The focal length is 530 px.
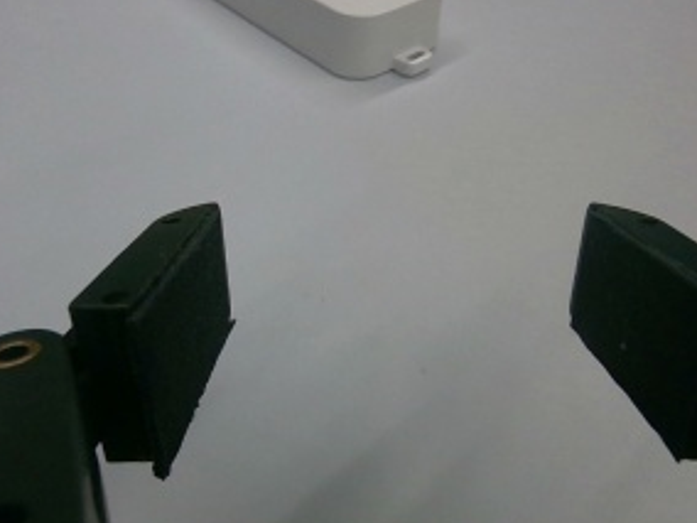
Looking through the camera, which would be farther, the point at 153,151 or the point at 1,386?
the point at 153,151

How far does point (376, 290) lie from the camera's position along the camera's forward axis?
0.176 metres

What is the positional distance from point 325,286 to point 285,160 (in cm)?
6.6

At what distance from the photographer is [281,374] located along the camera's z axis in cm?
15.5

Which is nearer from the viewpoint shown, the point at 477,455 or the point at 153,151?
the point at 477,455

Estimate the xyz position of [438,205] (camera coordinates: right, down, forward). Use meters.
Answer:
(0.034, -0.022, 0.204)

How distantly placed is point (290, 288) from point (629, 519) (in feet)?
0.375

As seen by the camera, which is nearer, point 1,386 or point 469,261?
point 1,386

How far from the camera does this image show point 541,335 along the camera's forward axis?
6.54 inches

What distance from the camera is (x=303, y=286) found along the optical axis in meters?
0.176

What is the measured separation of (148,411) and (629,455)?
0.418ft

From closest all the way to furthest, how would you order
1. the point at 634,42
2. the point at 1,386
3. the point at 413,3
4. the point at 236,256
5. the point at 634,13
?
the point at 1,386
the point at 236,256
the point at 413,3
the point at 634,42
the point at 634,13

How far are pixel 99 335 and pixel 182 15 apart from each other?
0.884 feet

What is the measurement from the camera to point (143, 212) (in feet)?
0.642

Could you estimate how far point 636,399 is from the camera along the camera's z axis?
0.289 feet

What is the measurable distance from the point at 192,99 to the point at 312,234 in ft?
0.328

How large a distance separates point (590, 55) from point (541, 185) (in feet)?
0.393

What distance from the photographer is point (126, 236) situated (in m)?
0.188

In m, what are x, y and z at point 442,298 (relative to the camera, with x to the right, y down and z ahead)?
(0.031, 0.012, 0.175)

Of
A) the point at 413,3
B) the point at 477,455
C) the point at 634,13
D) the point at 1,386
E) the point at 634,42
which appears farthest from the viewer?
the point at 634,13

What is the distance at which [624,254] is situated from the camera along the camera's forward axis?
0.089 m

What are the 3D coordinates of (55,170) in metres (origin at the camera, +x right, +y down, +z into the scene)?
(-0.113, -0.035, 0.208)

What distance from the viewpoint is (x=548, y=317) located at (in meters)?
0.170
